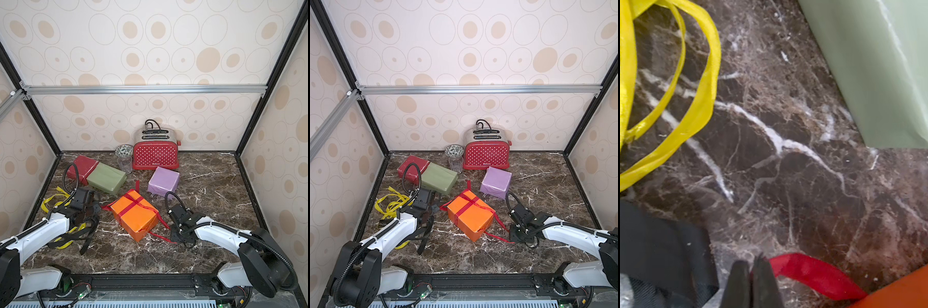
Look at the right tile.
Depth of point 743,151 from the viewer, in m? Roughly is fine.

0.17 m

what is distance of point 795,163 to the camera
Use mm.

185 mm

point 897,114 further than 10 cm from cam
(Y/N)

Y

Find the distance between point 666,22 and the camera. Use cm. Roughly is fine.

15 cm

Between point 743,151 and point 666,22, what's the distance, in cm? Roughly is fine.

9 cm

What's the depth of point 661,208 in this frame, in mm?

149 mm

